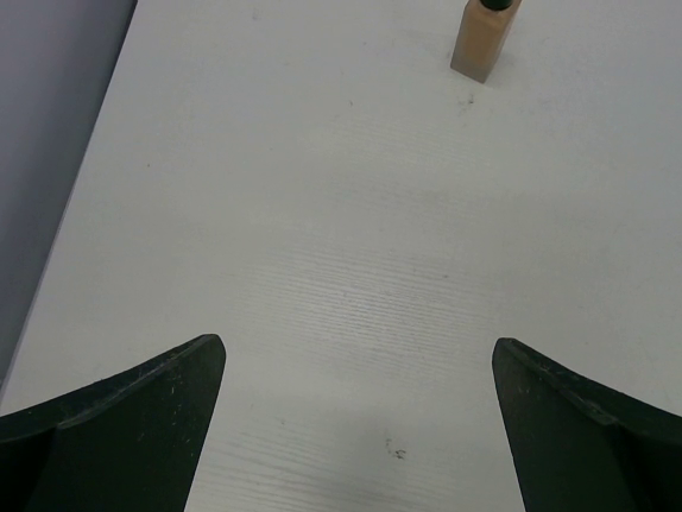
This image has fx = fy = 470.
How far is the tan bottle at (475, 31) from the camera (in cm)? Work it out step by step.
Actual span ≈ 3.2 cm
Edges: (461, 25), (503, 42)
Span in pixels = √((503 − 461)² + (42 − 25)²) = 45 px
Distance from the camera = focal length × actual span / span in pixels = 470 × 3.2 / 45 = 33.4 cm
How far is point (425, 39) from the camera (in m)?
0.38
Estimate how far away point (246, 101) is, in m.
0.36
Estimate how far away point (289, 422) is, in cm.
32.4
